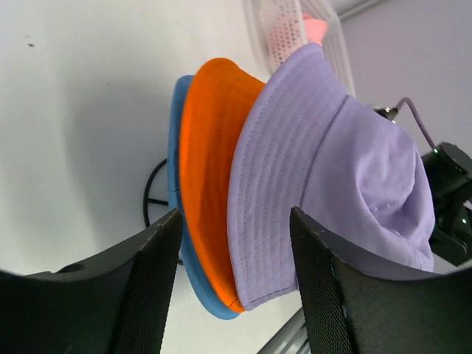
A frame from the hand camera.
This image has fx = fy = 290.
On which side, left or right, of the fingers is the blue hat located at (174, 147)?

It's left for the blue hat located at (174, 147).

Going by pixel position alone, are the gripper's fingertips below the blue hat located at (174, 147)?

Yes.

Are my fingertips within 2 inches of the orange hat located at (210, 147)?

No

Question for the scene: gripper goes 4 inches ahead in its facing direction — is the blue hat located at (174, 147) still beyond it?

No

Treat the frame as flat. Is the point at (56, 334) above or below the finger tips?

The point at (56, 334) appears below the finger tips in the frame.

